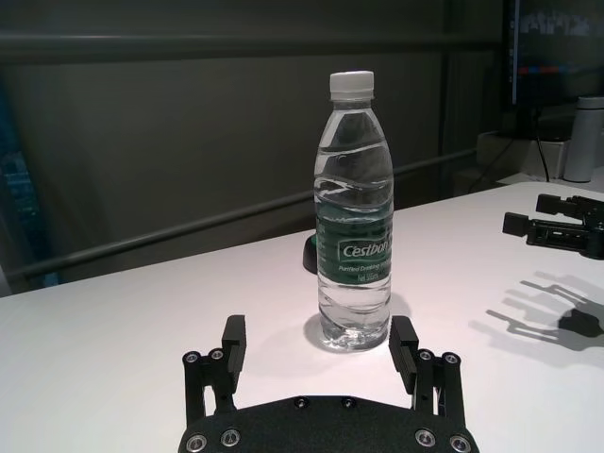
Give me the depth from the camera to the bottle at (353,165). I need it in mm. Approximately 272 mm.
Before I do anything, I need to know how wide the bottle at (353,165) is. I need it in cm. About 6.0 cm, judging by the image.
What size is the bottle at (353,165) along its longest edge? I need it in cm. It comes to about 22.9 cm.
